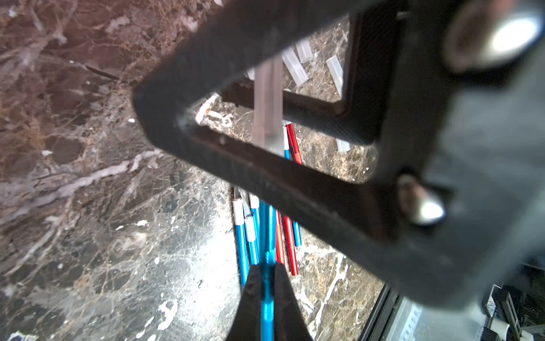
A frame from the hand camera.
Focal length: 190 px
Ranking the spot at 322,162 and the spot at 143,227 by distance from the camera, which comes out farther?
The spot at 322,162.
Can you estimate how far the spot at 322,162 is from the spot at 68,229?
About 21.4cm.
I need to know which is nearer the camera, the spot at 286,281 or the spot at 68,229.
The spot at 286,281.
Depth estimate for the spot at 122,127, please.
About 12.9cm.
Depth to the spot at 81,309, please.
About 12.3cm.
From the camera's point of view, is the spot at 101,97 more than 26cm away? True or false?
False.
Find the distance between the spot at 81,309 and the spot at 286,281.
About 14.1cm.
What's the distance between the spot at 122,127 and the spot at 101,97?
About 2.0cm.
